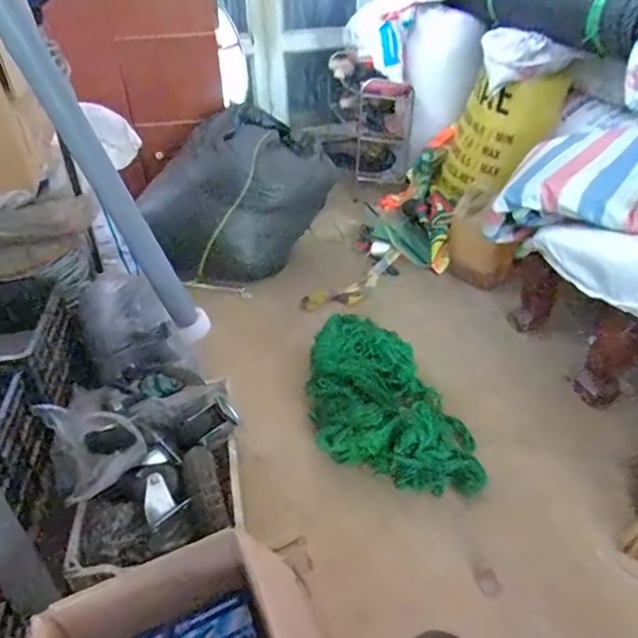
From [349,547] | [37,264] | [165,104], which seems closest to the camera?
[349,547]

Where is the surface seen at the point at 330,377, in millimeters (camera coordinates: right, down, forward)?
(32, 162, 1448)

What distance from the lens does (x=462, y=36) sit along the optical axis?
2335 millimetres

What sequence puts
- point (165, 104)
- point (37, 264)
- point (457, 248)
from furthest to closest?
point (165, 104), point (457, 248), point (37, 264)

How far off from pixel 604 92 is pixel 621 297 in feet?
3.093

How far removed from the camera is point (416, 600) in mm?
1139

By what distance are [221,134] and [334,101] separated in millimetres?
933

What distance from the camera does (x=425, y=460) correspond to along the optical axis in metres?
1.266

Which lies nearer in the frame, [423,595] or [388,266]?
[423,595]

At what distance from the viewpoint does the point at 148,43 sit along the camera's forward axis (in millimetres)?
2183

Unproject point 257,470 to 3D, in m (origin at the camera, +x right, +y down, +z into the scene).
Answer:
(-0.148, 0.362, 1.248)

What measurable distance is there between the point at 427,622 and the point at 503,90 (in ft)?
5.899

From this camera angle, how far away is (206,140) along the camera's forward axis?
203.1 cm

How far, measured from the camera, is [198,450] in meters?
1.124

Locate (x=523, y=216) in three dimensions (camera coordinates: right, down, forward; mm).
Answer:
(577, -288, 1469)

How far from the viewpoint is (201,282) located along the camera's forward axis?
2.062 m

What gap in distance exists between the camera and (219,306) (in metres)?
2.003

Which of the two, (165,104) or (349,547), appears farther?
(165,104)

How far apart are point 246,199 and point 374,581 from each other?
1.346 metres

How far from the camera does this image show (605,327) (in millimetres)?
1502

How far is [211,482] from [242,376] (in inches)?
35.70

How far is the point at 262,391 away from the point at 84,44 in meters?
1.622

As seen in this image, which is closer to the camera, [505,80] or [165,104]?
[505,80]
